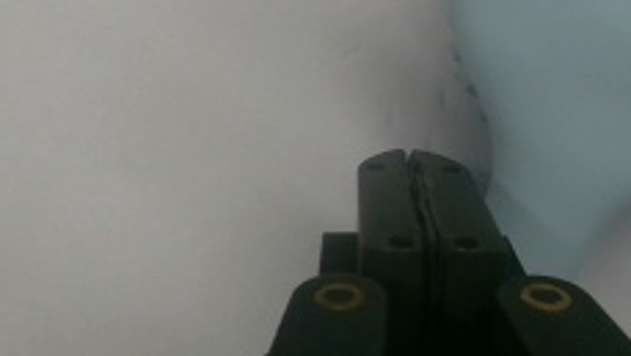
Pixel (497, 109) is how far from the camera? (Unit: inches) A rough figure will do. Pixel (497, 109) is at a depth of 4 in.
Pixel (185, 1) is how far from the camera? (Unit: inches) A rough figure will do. Pixel (185, 1) is at a depth of 6 in.
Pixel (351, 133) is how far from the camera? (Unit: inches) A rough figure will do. Pixel (351, 133) is at a depth of 5 in.
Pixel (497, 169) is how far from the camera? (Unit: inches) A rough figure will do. Pixel (497, 169) is at a depth of 4 in.
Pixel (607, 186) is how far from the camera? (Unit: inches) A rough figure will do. Pixel (607, 186) is at a depth of 4 in.
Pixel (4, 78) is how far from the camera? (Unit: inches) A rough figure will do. Pixel (4, 78) is at a depth of 6 in.
